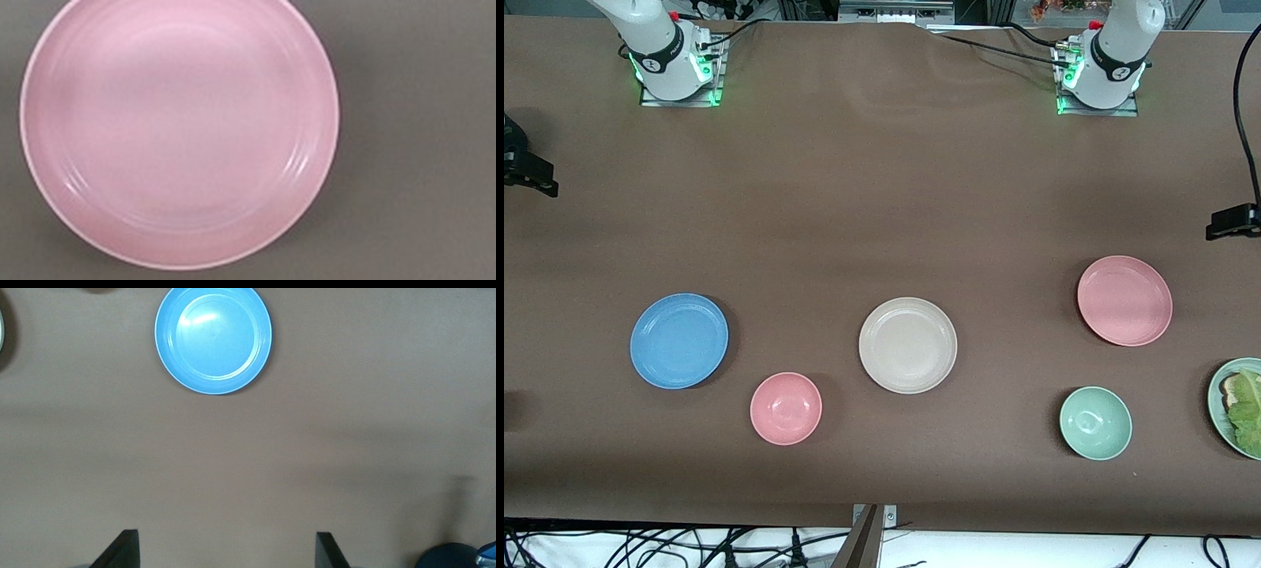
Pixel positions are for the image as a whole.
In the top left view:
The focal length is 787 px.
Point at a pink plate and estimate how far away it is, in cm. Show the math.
Location: (181, 114)
Opposite edges: (19, 115), (339, 115)
Apparent span = 339 − 19 = 320 px
Real span ≈ 19.9 cm
Distance from the camera = focal length × real span / apparent span = 787 × 19.9 / 320 = 48.9 cm
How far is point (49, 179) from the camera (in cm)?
49.9
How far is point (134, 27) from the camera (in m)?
0.489
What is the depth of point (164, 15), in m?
0.488
